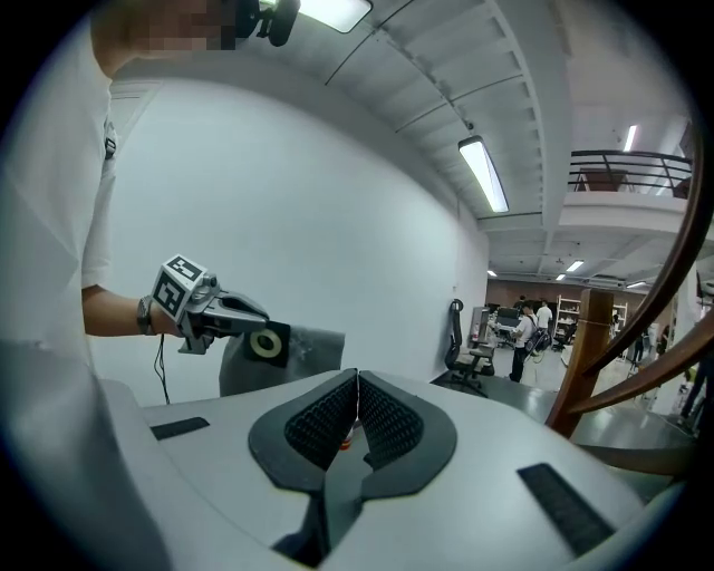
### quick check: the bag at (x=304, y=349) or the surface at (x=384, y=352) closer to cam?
bag at (x=304, y=349)

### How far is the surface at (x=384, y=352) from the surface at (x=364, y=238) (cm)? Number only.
87.0

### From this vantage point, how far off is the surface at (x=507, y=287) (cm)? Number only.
469.2

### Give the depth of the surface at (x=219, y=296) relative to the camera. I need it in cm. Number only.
24.3

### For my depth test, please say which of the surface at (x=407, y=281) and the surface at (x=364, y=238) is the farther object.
surface at (x=407, y=281)

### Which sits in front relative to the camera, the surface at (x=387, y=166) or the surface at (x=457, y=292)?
surface at (x=387, y=166)

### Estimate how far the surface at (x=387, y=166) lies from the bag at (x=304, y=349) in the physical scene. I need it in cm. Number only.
138.0

